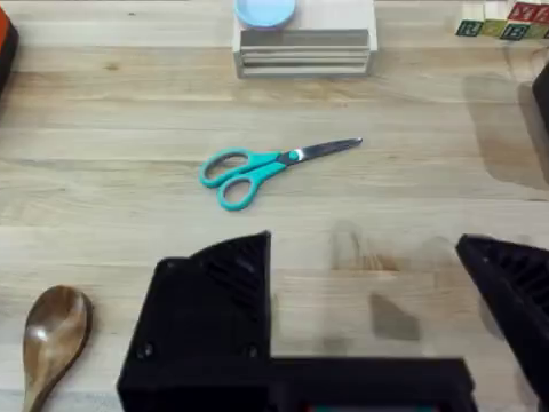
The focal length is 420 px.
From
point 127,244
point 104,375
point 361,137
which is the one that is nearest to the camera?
point 104,375

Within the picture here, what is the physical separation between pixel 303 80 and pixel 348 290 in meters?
0.290

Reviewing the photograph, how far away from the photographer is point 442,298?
1.534 ft

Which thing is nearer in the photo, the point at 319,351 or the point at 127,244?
the point at 319,351

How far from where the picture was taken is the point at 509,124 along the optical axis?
0.543 meters

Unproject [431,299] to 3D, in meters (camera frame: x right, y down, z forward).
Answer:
(0.176, 0.105, 0.467)

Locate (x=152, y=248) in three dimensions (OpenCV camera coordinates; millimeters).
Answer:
(-146, 51, 496)

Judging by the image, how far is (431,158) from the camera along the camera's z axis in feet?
1.735

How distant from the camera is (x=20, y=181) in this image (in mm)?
532

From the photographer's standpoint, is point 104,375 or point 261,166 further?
point 261,166

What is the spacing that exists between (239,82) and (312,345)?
0.356 meters

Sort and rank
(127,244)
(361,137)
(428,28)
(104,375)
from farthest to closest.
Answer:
(428,28) → (361,137) → (127,244) → (104,375)

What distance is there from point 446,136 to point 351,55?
16.2 centimetres

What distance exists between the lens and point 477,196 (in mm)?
509

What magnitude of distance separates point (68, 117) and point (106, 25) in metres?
0.160

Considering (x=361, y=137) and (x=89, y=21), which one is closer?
(x=361, y=137)

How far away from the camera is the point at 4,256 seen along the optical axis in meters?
0.497

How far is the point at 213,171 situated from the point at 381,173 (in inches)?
8.35

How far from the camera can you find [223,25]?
0.614 m

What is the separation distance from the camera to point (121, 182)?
528 mm

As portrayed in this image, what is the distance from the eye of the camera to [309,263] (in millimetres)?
485

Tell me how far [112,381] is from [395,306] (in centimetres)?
31.9

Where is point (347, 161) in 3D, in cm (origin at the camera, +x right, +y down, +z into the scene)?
(9.2, -5.6, 53.0)
